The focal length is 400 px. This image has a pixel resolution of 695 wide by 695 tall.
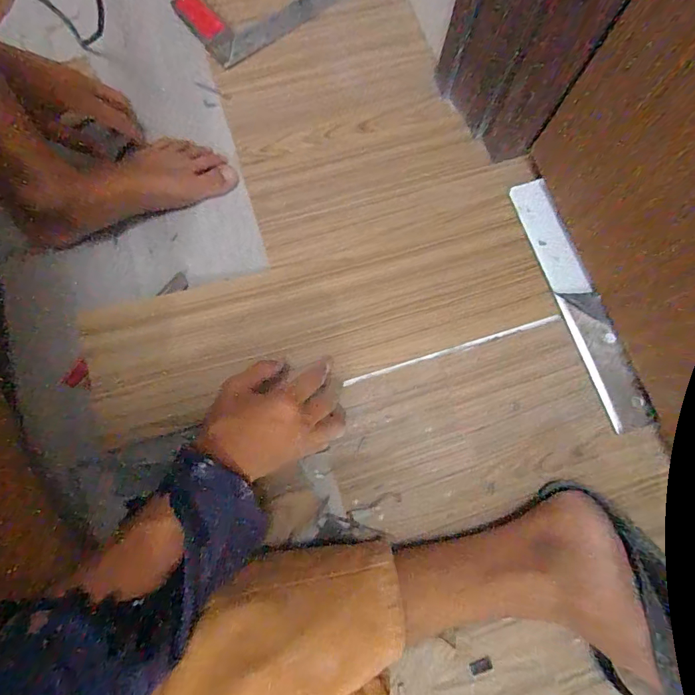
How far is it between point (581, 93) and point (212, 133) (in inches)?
17.88

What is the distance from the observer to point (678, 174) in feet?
1.597

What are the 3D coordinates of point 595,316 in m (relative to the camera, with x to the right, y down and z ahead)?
(0.295, -0.037, 0.480)

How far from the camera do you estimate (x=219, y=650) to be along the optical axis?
12.60 inches

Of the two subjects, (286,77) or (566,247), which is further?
(286,77)

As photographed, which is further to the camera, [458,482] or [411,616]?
[458,482]

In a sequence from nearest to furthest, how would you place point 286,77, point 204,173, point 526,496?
point 526,496 < point 204,173 < point 286,77

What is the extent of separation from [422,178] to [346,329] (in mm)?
237

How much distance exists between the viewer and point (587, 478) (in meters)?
0.447

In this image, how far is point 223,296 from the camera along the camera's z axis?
0.479m

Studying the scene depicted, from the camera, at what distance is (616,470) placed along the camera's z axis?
0.448 metres

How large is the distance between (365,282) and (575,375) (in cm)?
27.1

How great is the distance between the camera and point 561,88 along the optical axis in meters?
0.471

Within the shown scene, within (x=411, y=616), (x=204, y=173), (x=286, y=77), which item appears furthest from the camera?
(x=286, y=77)

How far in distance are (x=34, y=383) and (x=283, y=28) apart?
589 mm

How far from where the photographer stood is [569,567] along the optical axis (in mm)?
364

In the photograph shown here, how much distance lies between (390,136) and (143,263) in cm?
36.5

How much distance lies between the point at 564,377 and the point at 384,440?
0.738 ft

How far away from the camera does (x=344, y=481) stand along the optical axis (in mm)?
440

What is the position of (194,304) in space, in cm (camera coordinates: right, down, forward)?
(-18.1, -5.1, 47.5)

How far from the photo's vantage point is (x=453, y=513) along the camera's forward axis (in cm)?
43.7

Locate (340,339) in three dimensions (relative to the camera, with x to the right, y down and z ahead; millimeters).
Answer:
(-8, -10, 476)

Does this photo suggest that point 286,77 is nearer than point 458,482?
No
